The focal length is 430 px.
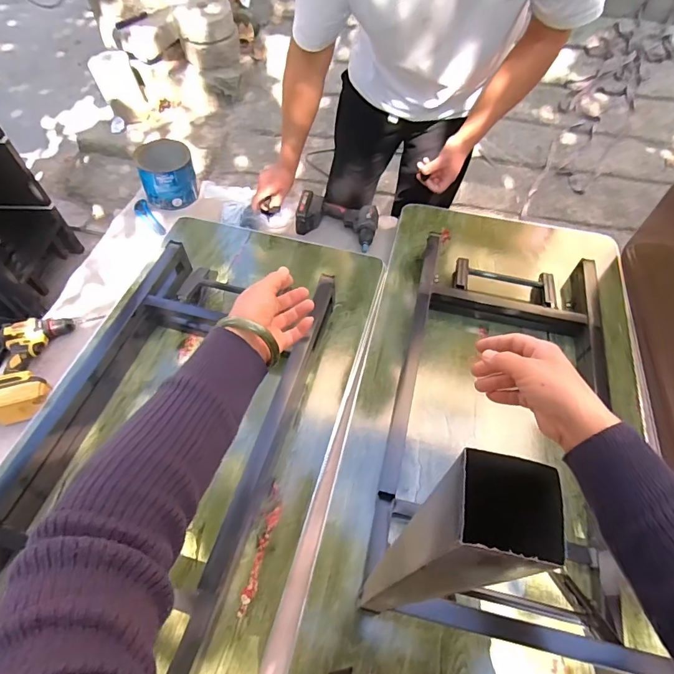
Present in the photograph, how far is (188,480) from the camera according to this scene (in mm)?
319

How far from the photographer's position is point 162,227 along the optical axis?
48.92 inches

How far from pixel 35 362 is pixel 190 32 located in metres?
1.912

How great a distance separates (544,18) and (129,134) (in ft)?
6.754

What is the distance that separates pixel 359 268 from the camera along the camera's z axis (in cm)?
112.1

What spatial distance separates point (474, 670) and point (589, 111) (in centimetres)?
228.6

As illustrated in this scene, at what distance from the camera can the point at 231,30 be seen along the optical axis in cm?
213.1

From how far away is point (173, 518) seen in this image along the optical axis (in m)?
0.299

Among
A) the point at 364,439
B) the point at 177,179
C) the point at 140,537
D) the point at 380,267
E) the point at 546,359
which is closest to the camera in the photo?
the point at 140,537

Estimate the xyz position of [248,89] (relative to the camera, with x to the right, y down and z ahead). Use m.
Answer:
(-0.461, -1.296, 2.249)

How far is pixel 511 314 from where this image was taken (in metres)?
1.071

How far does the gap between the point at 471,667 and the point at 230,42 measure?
2595 millimetres

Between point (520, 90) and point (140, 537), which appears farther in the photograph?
point (520, 90)

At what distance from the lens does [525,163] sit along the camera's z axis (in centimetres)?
196.5

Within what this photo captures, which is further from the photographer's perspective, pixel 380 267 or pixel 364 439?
pixel 380 267

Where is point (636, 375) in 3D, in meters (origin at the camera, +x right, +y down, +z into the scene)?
(0.678, 0.088, 0.974)

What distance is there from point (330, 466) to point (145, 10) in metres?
2.583

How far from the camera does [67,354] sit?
1.022 m

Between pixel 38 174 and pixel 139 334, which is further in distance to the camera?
pixel 38 174

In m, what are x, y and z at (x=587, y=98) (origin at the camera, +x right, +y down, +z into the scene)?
(1.171, -1.118, 2.011)

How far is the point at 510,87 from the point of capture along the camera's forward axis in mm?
948

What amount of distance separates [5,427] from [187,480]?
31.75 inches

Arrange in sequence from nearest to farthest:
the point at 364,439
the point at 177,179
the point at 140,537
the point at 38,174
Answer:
the point at 140,537
the point at 364,439
the point at 177,179
the point at 38,174
